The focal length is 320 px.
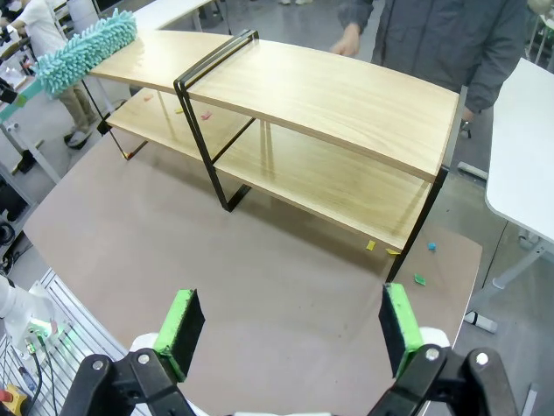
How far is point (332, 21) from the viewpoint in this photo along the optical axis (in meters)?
3.100

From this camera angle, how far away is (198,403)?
506mm

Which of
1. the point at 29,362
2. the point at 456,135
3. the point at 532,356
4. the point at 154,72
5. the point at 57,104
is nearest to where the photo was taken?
the point at 456,135

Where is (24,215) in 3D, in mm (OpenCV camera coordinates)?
(-1898, 48, 1829)

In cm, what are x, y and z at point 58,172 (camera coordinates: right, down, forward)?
(-189.1, -31.2, 226.3)

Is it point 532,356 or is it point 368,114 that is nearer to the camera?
point 368,114

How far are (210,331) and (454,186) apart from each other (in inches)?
64.79

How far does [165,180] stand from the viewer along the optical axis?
0.830 metres

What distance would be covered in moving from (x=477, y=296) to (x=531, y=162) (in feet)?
1.952

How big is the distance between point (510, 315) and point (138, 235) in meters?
1.615

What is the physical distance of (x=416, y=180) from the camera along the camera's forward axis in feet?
1.825

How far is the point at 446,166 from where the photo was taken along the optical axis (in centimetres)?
33.6

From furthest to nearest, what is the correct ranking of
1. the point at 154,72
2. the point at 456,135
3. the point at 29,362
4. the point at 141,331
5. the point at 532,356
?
the point at 532,356 → the point at 29,362 → the point at 141,331 → the point at 154,72 → the point at 456,135

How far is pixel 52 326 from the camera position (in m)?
0.728

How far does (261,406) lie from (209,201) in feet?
1.599

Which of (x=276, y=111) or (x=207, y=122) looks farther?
(x=207, y=122)

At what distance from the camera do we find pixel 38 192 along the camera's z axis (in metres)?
2.136

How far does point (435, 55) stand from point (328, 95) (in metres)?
0.459

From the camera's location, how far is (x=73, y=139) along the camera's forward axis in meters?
2.432

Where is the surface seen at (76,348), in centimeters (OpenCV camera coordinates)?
(-57.2, 39.5, 70.8)

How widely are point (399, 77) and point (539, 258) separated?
160.5 centimetres

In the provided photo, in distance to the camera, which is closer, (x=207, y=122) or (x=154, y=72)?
(x=154, y=72)

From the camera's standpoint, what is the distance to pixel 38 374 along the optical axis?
2.110 ft
